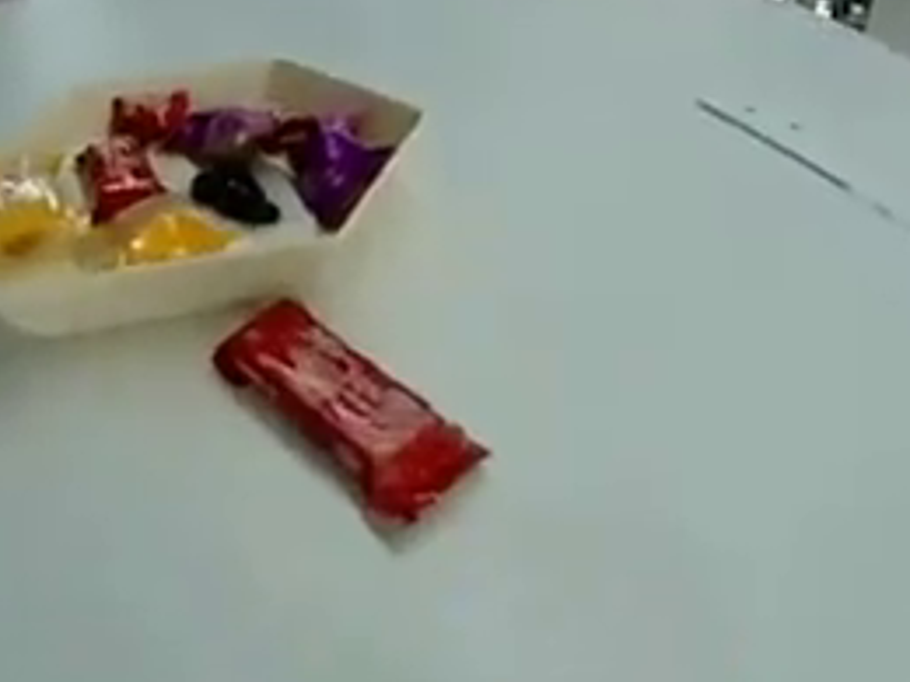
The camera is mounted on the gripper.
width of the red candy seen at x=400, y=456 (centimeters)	3
